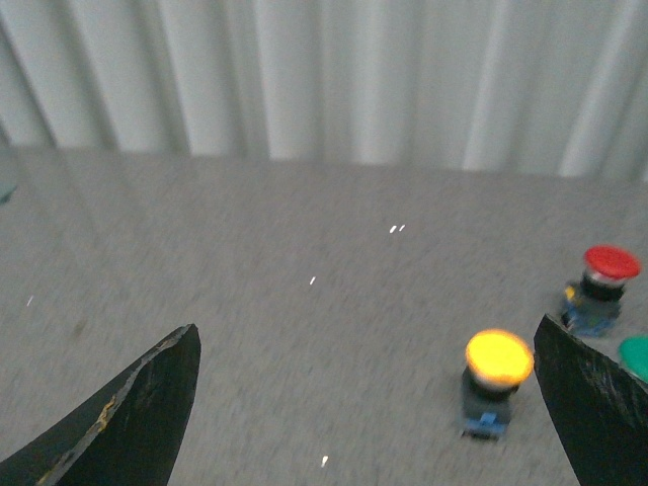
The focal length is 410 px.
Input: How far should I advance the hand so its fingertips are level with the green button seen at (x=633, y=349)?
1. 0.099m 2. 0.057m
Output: 1. 0.099m
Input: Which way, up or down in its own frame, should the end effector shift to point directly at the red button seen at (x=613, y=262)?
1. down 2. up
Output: 1. down
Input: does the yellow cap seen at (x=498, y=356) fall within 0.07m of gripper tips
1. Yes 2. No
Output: 2. No
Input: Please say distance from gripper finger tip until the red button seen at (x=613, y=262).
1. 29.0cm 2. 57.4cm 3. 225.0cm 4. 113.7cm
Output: 1. 29.0cm
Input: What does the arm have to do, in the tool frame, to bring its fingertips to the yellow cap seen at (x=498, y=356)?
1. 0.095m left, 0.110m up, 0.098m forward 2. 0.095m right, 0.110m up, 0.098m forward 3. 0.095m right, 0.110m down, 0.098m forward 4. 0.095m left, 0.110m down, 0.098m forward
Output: 3. 0.095m right, 0.110m down, 0.098m forward
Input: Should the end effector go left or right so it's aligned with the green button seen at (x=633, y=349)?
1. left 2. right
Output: 2. right
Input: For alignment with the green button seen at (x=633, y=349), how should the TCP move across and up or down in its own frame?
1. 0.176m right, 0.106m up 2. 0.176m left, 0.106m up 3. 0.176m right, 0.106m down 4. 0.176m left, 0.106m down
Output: 3. 0.176m right, 0.106m down
